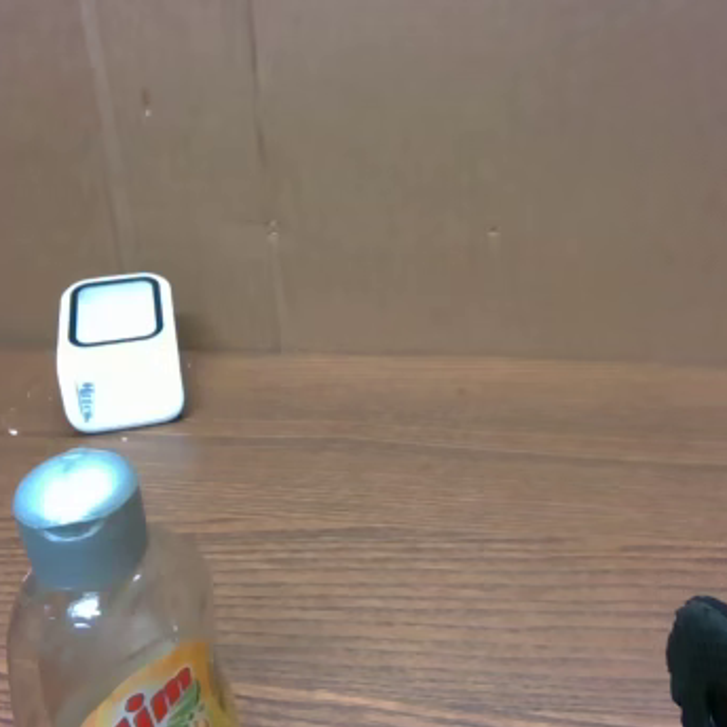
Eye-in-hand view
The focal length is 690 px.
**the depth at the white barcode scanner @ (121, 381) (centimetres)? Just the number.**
51.1

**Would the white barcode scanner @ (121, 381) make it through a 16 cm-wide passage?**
yes

